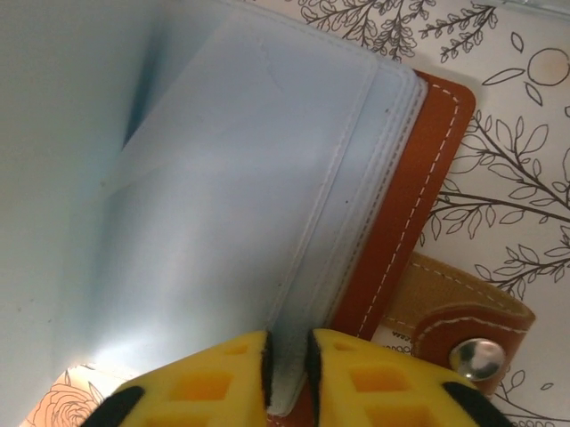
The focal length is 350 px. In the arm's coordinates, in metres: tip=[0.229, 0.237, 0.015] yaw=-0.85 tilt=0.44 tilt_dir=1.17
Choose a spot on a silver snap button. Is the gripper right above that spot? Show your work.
Silver snap button: pixel (477, 358)
Spot straight below the gripper: (292, 345)
Offset right in the image ≈ 0.045 m
Offset up in the image ≈ 0.002 m
Image right, in the arm's axes = (cos(yaw), sin(yaw)) = (cos(-0.85), sin(-0.85)) = (0.660, -0.751)
Image up, in the arm's axes = (-sin(yaw), cos(yaw)) = (0.751, 0.660)
Move = offset right × image right + offset up × image up = 0.045 × (0.660, -0.751) + 0.002 × (0.751, 0.660) = (0.031, -0.032) m
Goal = tip + move = (0.229, 0.237) + (0.031, -0.032) = (0.260, 0.205) m
Length of the move = √(0.031² + (-0.032)²) = 0.045 m
Lined up (within 0.02 m)? 0.045 ≥ 0.02, so no
